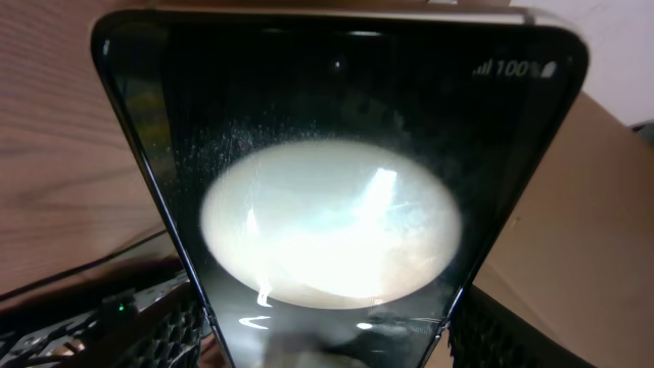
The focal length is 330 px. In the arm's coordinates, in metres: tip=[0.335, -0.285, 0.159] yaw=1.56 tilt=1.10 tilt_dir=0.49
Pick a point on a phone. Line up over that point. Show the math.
Phone: at (339, 129)
Where the gripper would land: (326, 302)
Offset right in the image ≈ 0.027 m
Offset up in the image ≈ 0.042 m
Image right, in the arm's axes = (cos(yaw), sin(yaw)) = (cos(1.56), sin(1.56)) = (0.011, 1.000)
Image up, in the arm's axes = (-sin(yaw), cos(yaw)) = (-1.000, 0.011)
Move = offset right · image right + offset up · image up = 0.027 · (0.011, 1.000) + 0.042 · (-1.000, 0.011) = (-0.042, 0.027) m
New position = tip + move = (0.335, -0.285) + (-0.042, 0.027) = (0.293, -0.258) m
Distance to move = √((-0.042)² + 0.027²) = 0.050 m
Lined up before the move (within 0.02 m)? 0.050 ≥ 0.02, so no
